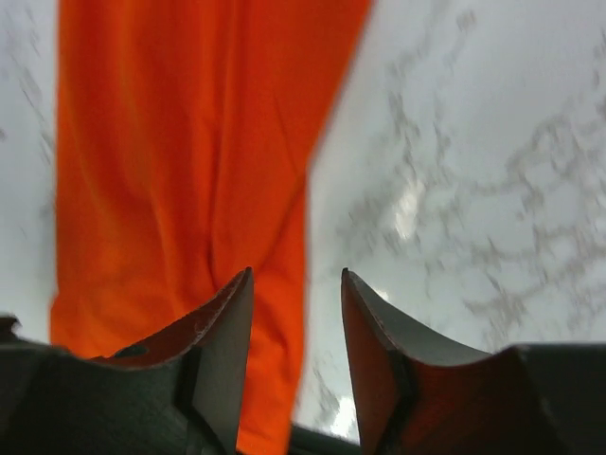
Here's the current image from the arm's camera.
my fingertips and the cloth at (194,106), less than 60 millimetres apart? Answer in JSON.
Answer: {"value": false}
